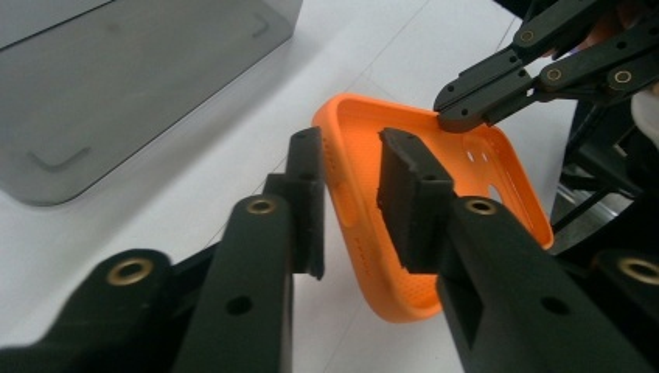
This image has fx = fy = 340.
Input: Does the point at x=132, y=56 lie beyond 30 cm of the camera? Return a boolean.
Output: False
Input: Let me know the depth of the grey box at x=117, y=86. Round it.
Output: ~15 cm.
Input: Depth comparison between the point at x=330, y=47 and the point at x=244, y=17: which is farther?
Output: The point at x=330, y=47.
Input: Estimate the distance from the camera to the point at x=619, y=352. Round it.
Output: ~4 cm.
